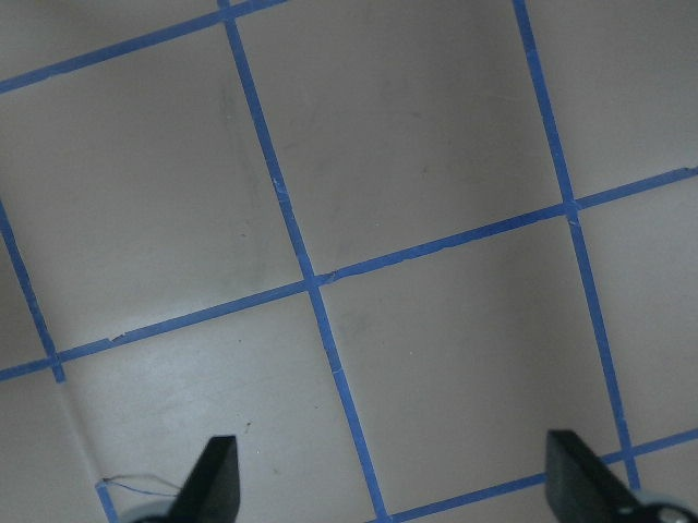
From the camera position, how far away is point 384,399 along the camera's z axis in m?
0.467

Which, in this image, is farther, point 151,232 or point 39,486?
point 39,486

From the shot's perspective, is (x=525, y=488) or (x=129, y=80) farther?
(x=525, y=488)

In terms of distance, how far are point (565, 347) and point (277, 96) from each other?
34.0 centimetres

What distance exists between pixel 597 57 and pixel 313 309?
328 mm

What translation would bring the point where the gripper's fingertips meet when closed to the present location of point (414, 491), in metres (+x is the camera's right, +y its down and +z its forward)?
(0.048, 0.160, 0.319)

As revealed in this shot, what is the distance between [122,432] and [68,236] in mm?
186

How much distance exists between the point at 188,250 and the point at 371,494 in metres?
0.284

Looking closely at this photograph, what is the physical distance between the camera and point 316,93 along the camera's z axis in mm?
433

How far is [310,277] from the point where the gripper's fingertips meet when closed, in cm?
30.0

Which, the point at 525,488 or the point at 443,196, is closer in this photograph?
the point at 443,196

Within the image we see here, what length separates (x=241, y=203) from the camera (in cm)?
44.4

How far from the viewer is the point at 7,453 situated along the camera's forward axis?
472 mm

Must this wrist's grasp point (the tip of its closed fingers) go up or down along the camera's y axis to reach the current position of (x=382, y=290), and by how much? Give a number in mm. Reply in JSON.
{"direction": "up", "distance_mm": 32}

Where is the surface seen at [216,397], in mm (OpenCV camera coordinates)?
(-124, 125, 466)

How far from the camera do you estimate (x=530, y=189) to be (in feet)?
1.458

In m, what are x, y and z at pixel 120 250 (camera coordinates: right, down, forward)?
(-0.204, -0.010, 0.449)

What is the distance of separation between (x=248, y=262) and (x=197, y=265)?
4.5 centimetres

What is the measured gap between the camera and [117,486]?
1.564ft

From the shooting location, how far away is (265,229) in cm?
44.7

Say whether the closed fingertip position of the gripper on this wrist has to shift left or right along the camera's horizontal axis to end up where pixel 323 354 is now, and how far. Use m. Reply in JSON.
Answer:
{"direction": "left", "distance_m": 0.037}

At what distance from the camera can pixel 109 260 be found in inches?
17.72

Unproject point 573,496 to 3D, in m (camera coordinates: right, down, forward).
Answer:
(0.056, 0.059, 0.127)

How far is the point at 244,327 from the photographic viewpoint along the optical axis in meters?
0.458

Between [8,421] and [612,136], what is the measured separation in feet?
1.980
